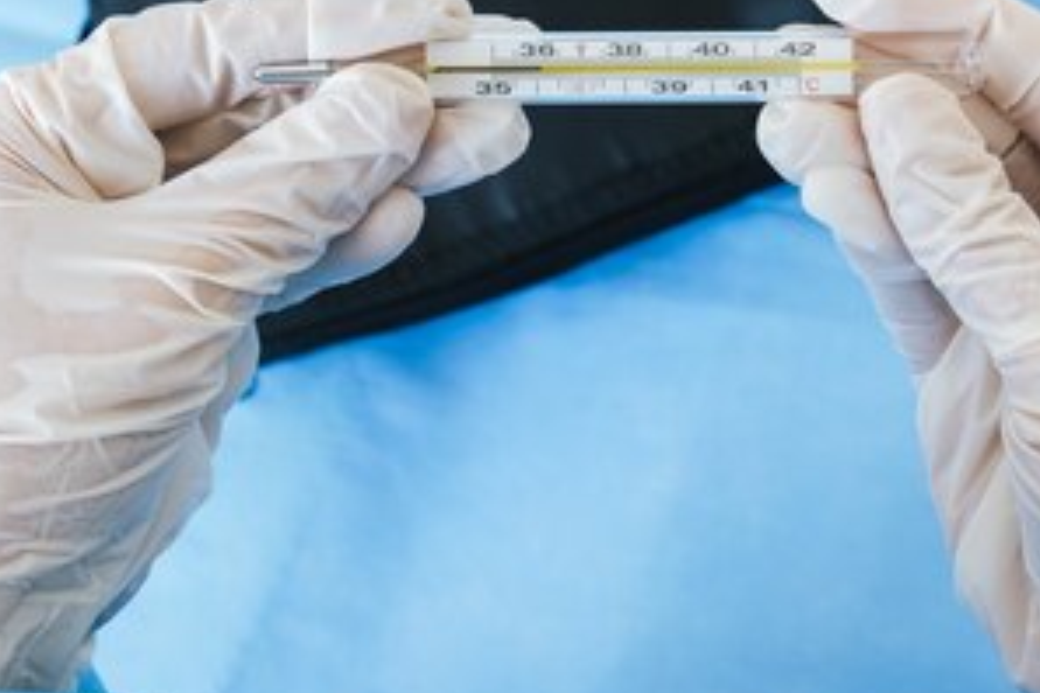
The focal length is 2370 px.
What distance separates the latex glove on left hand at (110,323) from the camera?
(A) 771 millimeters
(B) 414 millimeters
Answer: B
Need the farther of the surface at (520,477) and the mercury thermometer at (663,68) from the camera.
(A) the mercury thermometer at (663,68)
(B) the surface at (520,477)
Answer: B
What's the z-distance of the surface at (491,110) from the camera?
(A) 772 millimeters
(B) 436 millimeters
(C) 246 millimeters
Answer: B
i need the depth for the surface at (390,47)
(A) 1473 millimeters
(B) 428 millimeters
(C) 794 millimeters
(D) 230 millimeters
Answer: B
